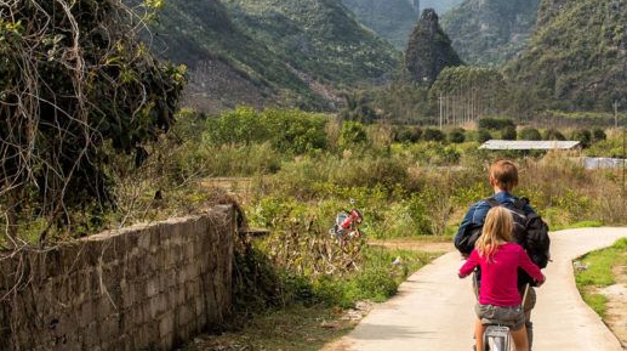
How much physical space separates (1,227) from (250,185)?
72.7 ft

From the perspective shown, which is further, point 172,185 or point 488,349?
point 172,185

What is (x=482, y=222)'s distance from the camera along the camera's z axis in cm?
717

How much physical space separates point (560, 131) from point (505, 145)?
712 inches

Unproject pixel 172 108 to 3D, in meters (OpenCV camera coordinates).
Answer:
(-1.07, -0.51, 7.99)

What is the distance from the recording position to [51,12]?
6.89m

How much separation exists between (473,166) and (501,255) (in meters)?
29.8

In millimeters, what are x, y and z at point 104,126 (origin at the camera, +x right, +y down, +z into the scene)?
(-1420, -330, 7139)

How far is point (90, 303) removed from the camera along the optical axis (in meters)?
7.70

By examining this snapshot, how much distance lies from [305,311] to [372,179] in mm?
19335

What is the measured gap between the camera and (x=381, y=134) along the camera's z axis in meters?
46.6

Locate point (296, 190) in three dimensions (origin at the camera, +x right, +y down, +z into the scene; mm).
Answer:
(-497, 414, 30605)

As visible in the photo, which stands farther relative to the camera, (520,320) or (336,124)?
(336,124)

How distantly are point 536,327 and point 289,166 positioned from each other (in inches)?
919

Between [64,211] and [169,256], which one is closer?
[64,211]

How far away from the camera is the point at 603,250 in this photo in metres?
21.8

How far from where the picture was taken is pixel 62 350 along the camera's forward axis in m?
7.19

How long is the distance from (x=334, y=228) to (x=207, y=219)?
290 inches

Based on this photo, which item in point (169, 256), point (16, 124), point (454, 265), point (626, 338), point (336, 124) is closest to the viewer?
point (16, 124)

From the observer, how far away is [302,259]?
15.9 m

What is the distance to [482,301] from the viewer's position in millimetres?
7008

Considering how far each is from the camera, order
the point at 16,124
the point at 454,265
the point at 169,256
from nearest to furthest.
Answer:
1. the point at 16,124
2. the point at 169,256
3. the point at 454,265

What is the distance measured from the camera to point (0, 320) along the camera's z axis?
6.44m
